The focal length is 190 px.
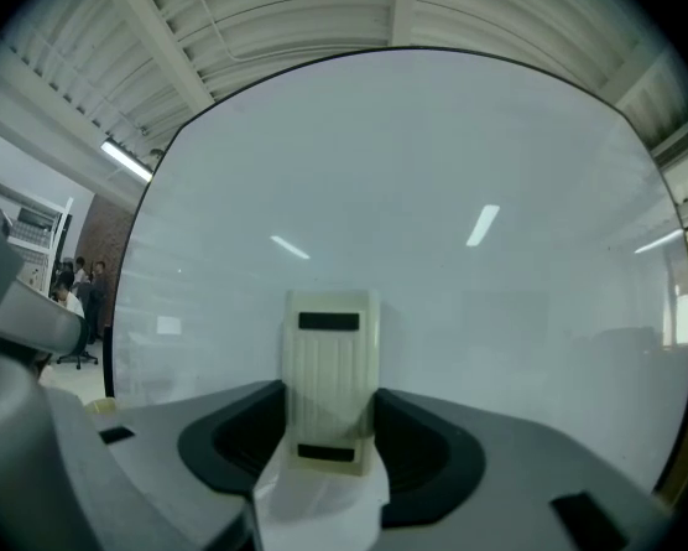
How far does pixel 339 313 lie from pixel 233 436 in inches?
2.77

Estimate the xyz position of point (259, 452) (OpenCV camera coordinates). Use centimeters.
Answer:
(-3.7, 7.9, 5.8)

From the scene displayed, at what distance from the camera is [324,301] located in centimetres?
9.5

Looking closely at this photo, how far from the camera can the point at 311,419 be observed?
85 mm

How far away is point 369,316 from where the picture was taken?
0.307 ft

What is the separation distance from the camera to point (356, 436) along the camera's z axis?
0.083 meters

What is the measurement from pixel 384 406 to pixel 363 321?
1.74 inches

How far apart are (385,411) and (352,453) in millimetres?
39

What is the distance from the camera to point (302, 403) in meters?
0.087

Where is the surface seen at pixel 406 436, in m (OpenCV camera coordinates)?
(0.026, 0.064, 0.059)

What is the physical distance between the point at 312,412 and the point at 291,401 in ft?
0.044

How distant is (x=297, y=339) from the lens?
0.300 feet

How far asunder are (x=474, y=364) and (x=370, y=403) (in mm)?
102

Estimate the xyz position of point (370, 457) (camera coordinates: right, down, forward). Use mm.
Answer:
(17, 104, 80)

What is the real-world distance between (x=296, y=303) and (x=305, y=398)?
0.172 feet

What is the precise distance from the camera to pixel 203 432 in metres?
0.035

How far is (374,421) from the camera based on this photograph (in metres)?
0.084

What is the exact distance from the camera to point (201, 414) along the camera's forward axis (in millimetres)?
44
